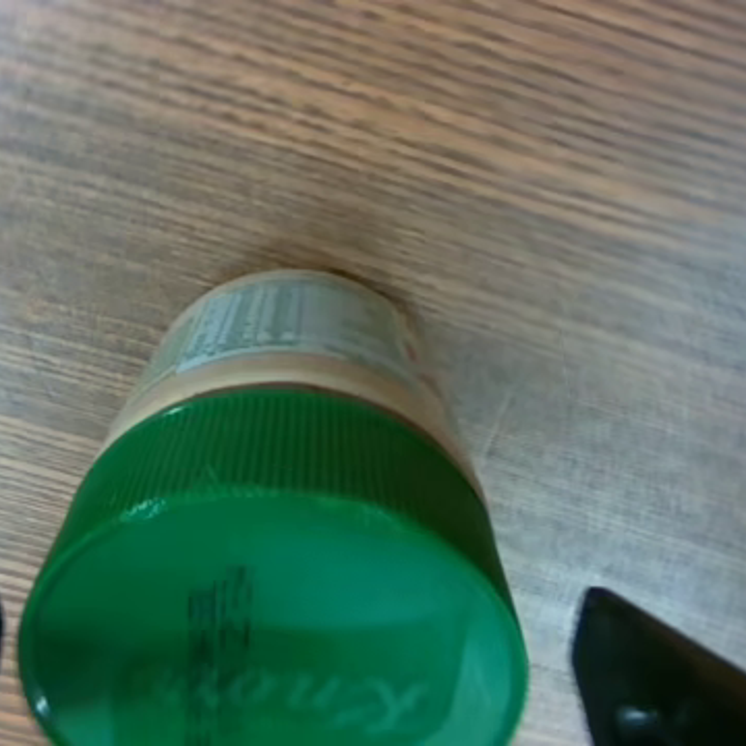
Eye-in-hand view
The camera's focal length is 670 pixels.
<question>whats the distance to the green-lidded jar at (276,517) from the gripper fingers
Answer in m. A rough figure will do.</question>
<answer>0.03</answer>
